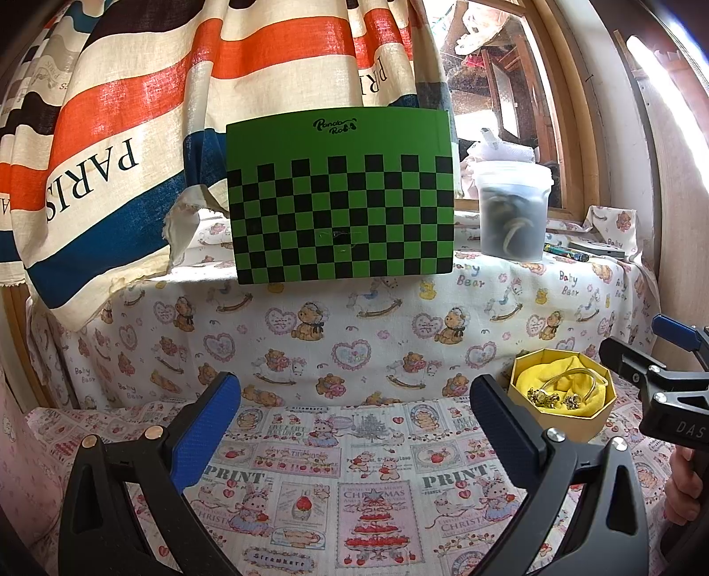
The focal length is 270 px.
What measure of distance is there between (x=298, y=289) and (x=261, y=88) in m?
0.245

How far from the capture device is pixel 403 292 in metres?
0.230

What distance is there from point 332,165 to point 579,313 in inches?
12.06

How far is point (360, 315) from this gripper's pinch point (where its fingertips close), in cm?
10.8

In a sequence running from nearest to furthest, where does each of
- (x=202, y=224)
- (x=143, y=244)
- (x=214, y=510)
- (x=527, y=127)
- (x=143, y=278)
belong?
(x=214, y=510), (x=143, y=244), (x=143, y=278), (x=202, y=224), (x=527, y=127)

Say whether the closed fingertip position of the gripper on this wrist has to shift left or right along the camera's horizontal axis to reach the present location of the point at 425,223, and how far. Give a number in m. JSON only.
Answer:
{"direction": "right", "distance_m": 0.054}

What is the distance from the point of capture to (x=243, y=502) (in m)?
0.141

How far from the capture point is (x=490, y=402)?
8.5cm

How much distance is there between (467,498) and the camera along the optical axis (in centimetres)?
14.2

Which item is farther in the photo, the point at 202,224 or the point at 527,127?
the point at 527,127

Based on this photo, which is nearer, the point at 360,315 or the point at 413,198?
the point at 413,198

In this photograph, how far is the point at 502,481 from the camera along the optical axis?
0.147 meters

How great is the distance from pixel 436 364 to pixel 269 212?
0.203m

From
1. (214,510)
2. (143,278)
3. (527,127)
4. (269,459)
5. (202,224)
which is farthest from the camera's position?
(527,127)

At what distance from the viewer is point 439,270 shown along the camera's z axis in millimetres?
205

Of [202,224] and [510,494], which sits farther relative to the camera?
[202,224]

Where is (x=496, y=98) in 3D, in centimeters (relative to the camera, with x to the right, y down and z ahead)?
(55.4, -76.0, 73.3)

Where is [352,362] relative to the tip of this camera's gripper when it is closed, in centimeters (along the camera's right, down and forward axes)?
(0.1, 2.7, 11.9)

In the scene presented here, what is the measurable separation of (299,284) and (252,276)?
4.1cm

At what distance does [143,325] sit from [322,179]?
0.245 metres

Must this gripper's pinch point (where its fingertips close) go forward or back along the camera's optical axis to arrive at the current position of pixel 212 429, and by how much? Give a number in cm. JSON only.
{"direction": "back", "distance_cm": 5.2}

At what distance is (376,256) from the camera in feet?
0.655

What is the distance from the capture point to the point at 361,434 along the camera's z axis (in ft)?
0.726

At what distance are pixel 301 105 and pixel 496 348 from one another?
0.340 m

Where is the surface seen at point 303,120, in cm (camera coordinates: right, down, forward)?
(-3.5, -12.6, 16.4)

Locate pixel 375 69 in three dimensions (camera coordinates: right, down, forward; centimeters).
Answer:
(3.0, -28.7, 25.6)

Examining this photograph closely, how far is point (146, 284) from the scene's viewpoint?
9.04 inches
